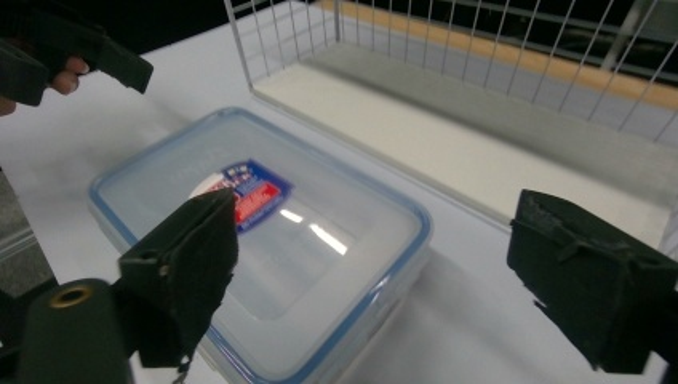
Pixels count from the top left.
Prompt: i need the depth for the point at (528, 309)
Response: Approx. 0.215 m

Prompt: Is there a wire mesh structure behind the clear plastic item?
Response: Yes, there is.

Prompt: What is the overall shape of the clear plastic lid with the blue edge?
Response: Rectangular

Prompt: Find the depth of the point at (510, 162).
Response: Approx. 0.288 m

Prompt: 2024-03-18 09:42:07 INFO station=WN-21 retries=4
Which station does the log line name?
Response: The log line names station WN-21.

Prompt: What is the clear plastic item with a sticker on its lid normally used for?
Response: Storage

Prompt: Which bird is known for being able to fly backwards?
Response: The hummingbird

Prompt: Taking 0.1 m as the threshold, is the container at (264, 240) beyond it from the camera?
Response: Yes

